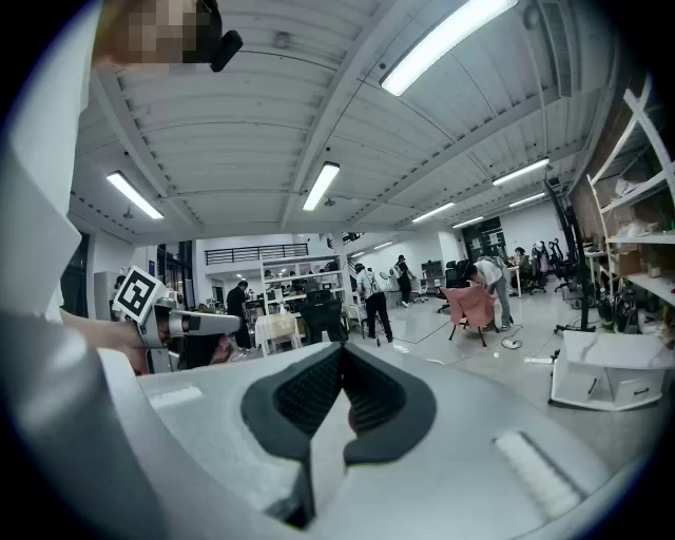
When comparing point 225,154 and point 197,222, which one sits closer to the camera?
point 225,154

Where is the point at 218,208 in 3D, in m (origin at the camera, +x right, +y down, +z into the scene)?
(-2.369, -1.143, 2.547)

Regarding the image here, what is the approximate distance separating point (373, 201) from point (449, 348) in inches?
122.83

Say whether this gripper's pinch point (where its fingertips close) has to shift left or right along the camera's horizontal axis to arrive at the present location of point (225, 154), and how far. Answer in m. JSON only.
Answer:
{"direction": "left", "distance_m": 1.425}

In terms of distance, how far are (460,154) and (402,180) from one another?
3.865ft

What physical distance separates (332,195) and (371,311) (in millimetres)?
2372

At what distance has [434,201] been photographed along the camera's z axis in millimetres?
3932

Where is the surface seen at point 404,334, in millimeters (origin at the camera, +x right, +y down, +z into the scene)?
(1194, 1276, 2755)

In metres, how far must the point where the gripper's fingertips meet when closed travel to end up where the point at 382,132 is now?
2.38

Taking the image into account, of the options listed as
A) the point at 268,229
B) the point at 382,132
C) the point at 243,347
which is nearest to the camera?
the point at 382,132

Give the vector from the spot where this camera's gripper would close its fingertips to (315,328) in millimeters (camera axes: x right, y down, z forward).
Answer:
(-302, 703, 1769)

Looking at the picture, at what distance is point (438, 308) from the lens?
12.637 ft

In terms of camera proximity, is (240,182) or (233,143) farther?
(240,182)

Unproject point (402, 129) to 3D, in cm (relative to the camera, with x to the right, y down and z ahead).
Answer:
(77.8, -175.4, 157.5)

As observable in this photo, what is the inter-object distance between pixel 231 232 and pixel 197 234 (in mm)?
808

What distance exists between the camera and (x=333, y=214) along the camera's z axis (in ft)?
13.21

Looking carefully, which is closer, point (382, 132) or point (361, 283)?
point (382, 132)

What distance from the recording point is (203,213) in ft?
8.29

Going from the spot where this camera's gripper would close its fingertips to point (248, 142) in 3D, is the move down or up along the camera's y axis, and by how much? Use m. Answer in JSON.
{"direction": "up", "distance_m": 1.508}

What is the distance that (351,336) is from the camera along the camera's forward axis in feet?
10.29

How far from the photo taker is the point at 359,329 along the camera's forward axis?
3.49m

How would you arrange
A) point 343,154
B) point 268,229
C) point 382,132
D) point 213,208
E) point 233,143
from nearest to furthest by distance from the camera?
point 233,143 → point 382,132 → point 343,154 → point 213,208 → point 268,229

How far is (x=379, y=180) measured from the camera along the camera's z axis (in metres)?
2.75

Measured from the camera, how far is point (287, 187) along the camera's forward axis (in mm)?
2507

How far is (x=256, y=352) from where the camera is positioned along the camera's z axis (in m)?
2.83

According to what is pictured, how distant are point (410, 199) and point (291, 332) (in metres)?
3.97

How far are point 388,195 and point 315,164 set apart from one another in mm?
1753
